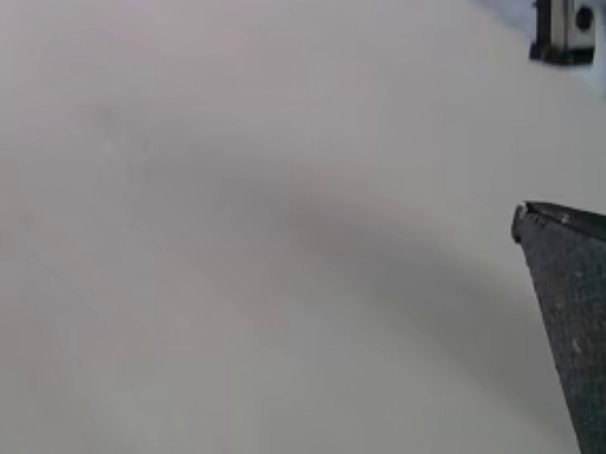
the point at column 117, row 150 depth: 0.308 m
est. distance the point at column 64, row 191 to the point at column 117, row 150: 0.038 m
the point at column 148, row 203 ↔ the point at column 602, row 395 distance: 0.225 m
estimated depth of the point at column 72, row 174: 0.284 m
